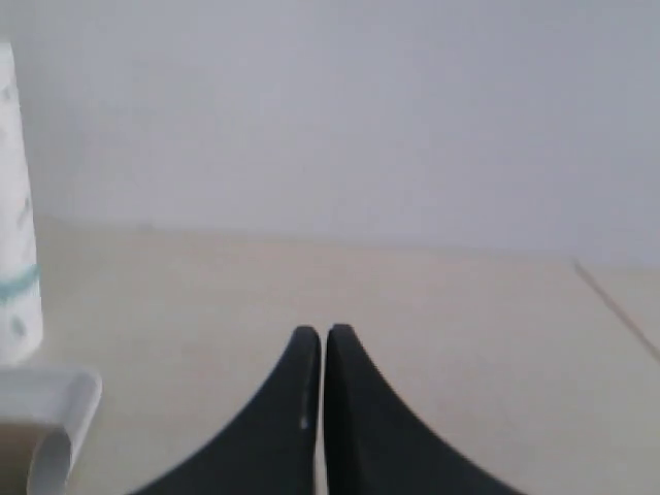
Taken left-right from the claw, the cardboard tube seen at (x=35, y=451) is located 17.1 centimetres left.
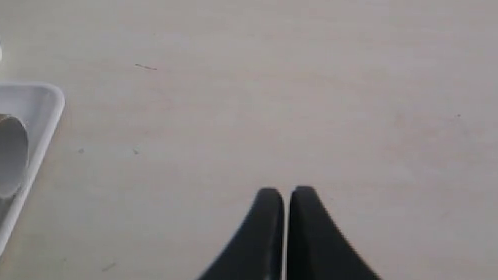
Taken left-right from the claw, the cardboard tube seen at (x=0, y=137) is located 17.3 centimetres left.
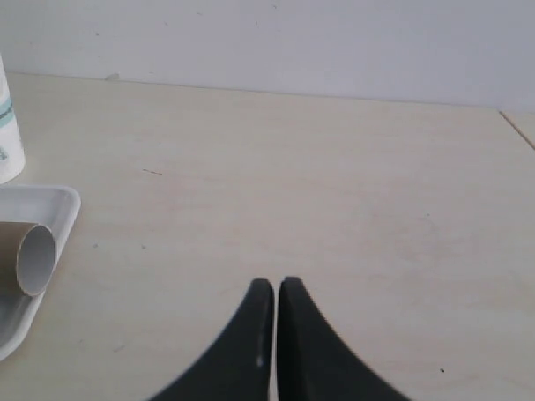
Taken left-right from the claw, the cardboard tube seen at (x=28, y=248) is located 17.5 centimetres left.
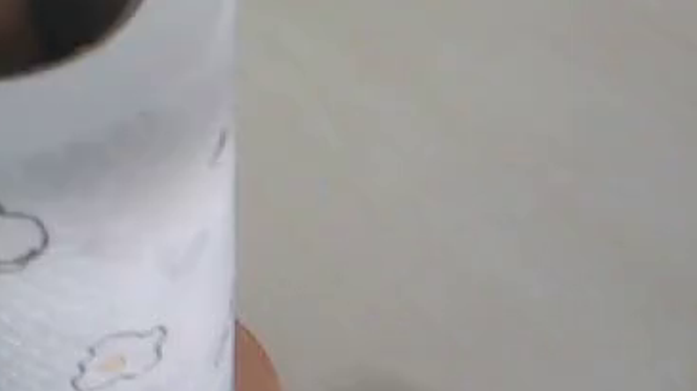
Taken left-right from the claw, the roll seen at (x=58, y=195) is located 4.2 centimetres left.
